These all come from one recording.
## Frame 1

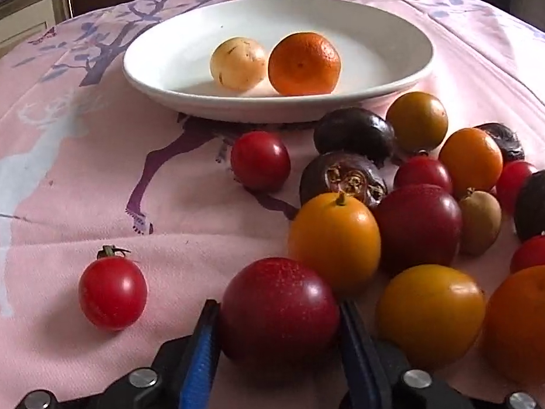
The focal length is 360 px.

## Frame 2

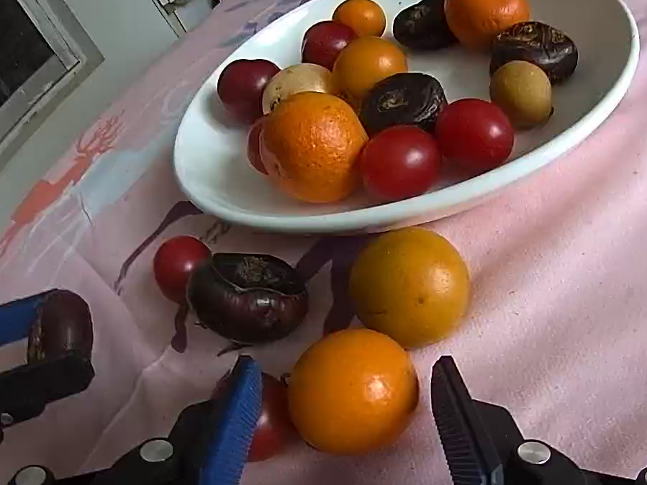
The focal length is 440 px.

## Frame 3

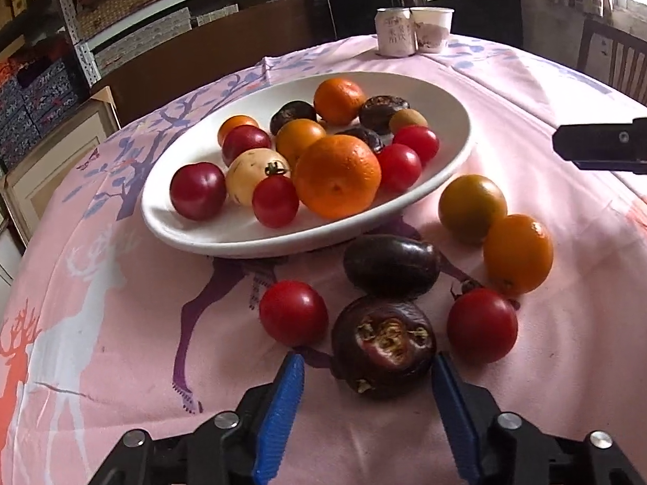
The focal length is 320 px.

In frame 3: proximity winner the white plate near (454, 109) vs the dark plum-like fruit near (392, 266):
dark plum-like fruit
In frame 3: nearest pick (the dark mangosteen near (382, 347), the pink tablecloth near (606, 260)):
dark mangosteen
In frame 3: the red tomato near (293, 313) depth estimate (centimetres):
13.0
